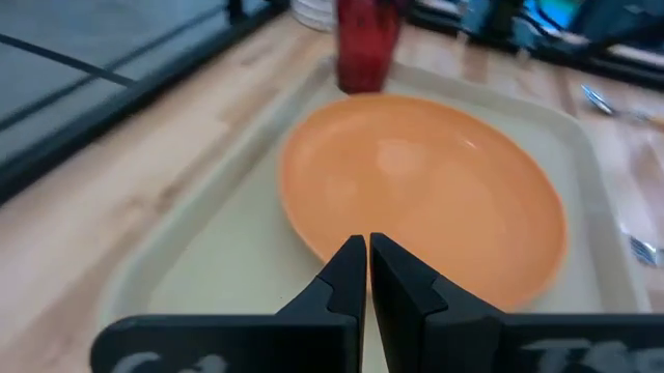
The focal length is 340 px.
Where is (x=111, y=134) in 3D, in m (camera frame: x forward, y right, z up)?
(0.315, -0.212, 0.054)

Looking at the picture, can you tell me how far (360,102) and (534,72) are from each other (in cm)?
37.3

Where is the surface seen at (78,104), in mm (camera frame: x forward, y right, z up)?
(1738, -1343, 453)

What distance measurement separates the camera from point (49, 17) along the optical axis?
2.315m

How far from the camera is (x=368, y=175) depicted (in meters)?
0.312

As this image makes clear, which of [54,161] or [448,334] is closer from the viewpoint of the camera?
[448,334]

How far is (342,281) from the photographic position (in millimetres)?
71

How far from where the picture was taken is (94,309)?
0.204 m

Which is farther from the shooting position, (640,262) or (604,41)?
(604,41)

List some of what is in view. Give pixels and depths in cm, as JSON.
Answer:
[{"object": "plate", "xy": [425, 211], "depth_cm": 29.2}]

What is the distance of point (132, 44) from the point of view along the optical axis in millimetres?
2215

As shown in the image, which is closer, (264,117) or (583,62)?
(264,117)

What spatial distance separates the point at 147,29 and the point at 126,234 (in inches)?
106.97

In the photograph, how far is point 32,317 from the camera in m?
0.198

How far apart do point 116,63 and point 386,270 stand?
2500mm

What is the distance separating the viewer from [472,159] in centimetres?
34.6

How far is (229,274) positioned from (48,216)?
0.145 m

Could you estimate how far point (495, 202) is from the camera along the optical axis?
307mm
